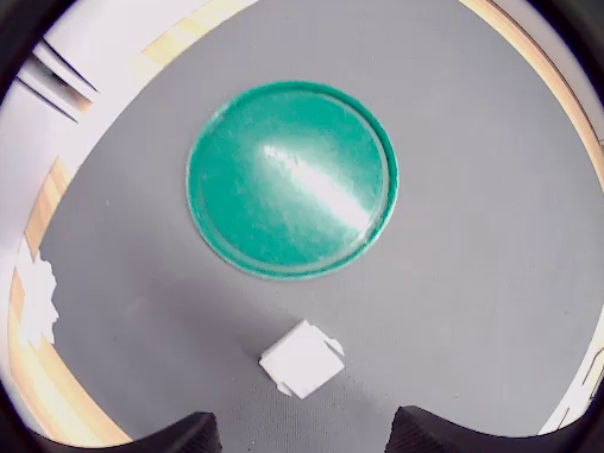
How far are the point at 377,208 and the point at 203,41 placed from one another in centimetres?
13.0

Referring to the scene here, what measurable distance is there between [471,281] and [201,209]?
123 mm

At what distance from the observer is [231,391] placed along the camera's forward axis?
127mm

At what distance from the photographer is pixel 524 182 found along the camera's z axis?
5.59 inches

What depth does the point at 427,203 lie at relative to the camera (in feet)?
0.455

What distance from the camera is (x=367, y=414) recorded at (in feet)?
0.418

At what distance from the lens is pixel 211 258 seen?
0.439 ft

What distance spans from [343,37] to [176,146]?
10.3 cm

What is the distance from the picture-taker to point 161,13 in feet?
0.420

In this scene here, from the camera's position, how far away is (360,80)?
145mm

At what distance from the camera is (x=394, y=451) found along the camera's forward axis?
66 millimetres

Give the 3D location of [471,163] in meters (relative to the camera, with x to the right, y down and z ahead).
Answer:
(0.083, -0.032, 0.142)

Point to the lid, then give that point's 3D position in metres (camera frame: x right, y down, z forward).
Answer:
[293,178], at (-0.004, -0.019, 0.135)

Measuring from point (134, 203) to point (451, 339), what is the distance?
15.8cm

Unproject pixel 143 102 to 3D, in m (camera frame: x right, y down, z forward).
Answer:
(-0.082, -0.066, 0.142)

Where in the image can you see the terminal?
(301, 358)
